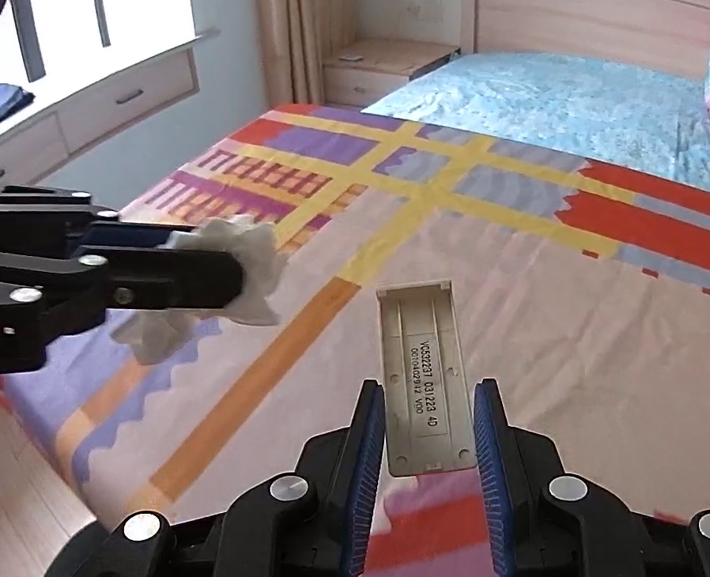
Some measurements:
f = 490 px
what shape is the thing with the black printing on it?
it's a long, shallow rectangle with raised edges.
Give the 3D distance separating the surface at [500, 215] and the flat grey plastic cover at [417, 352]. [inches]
11 inches
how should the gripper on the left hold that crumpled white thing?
pinch it gently but firmly, since it looks soft and thin and could tear or slip out.
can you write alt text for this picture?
black robot grippers work over a colorful patterned cloth in a bedroom, with a bed and a window behind.
